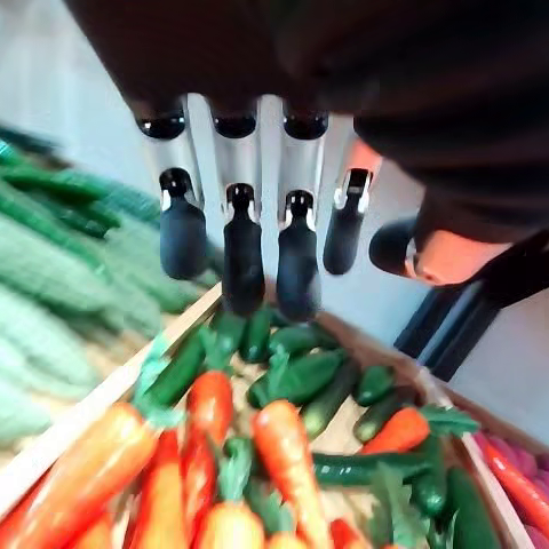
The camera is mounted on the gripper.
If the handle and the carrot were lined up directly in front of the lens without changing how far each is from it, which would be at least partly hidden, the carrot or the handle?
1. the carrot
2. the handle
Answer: 1.
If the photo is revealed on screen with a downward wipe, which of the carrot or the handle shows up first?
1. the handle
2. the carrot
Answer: 1.
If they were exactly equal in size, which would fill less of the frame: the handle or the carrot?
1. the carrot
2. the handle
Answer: 1.
